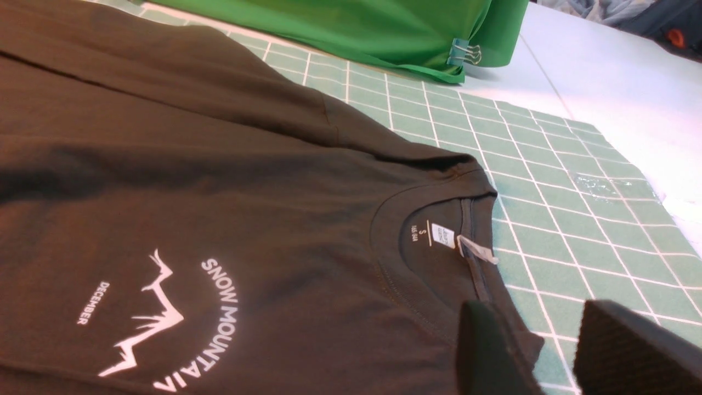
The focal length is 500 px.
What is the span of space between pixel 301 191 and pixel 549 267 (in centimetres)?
21.7

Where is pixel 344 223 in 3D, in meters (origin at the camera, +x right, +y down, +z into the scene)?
(-0.012, 0.012, 0.368)

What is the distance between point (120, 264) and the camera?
28.5 centimetres

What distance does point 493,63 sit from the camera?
28.73 inches

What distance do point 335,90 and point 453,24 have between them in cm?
20.1

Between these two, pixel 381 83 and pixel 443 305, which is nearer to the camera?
pixel 443 305

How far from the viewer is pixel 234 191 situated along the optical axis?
0.36 meters

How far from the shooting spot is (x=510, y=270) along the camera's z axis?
1.325ft

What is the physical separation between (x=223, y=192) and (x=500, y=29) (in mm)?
507

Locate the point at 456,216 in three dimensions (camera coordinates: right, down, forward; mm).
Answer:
(79, 9, 414)

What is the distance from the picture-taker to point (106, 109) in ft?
1.30

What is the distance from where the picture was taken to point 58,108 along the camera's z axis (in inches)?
14.93

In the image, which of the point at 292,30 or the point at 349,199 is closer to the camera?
the point at 349,199

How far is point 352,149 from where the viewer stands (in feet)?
1.50

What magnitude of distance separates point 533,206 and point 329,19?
35.7cm

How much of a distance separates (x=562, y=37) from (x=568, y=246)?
77.6 cm

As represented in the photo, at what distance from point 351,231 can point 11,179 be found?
0.22m

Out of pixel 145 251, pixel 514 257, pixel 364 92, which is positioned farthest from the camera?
pixel 364 92

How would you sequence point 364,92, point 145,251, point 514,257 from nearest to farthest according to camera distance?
1. point 145,251
2. point 514,257
3. point 364,92

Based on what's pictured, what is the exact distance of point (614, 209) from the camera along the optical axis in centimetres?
53.0

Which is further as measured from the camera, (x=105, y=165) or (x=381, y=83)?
(x=381, y=83)

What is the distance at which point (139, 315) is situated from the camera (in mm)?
263

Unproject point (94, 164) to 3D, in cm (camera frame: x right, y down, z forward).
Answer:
(-17.8, -2.8, 33.3)
